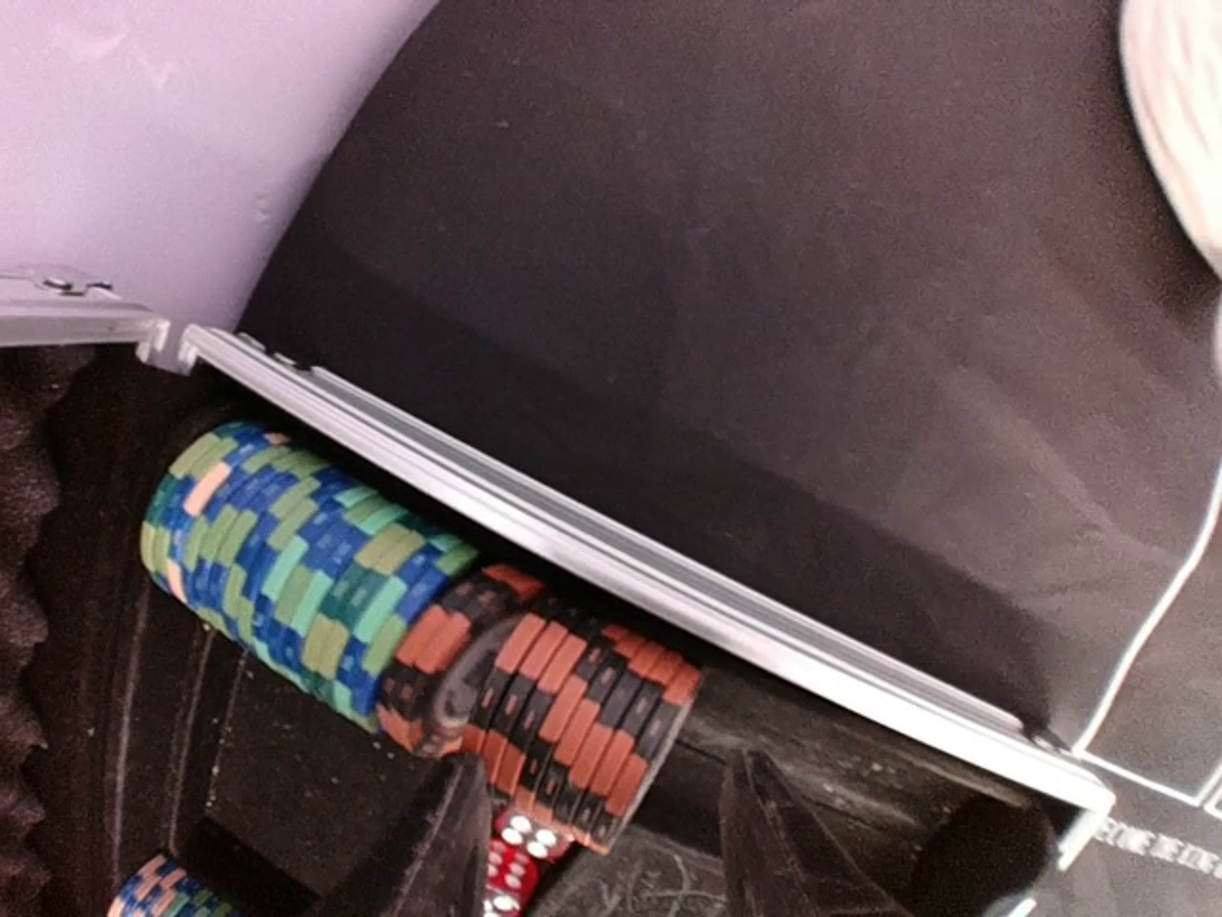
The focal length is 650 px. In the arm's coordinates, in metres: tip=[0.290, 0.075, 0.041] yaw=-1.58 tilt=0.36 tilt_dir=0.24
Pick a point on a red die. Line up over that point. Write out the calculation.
Red die: pixel (510, 868)
Spot straight below the gripper: (607, 779)
Offset right in the picture ≈ -0.024 m
Offset up in the picture ≈ -0.040 m
Picture right, in the arm's axes = (cos(yaw), sin(yaw)) = (cos(-1.58), sin(-1.58)) = (-0.009, -1.000)
Picture up, in the arm's axes = (-sin(yaw), cos(yaw)) = (1.000, -0.009)
Move = offset right · picture right + offset up · picture up = -0.024 · (-0.009, -1.000) + (-0.040) · (1.000, -0.009) = (-0.040, 0.024) m
Goal = tip + move = (0.290, 0.075) + (-0.040, 0.024) = (0.250, 0.099) m
Length of the move = √((-0.040)² + 0.024²) = 0.047 m
Already lined up (within 0.02 m)? 0.047 ≥ 0.02, so no
